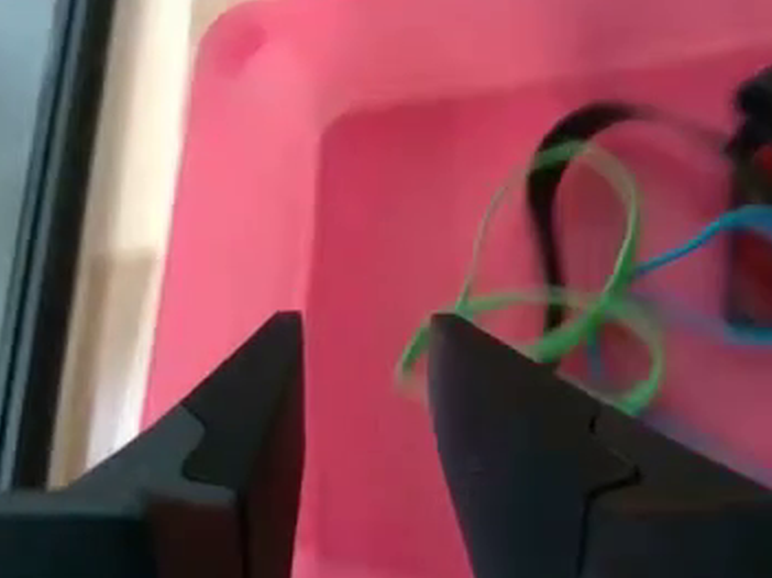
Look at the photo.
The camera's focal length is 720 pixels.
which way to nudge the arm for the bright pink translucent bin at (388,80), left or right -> Should be right.
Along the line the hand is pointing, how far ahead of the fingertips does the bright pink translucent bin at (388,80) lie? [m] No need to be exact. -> 0.17 m from the fingertips.
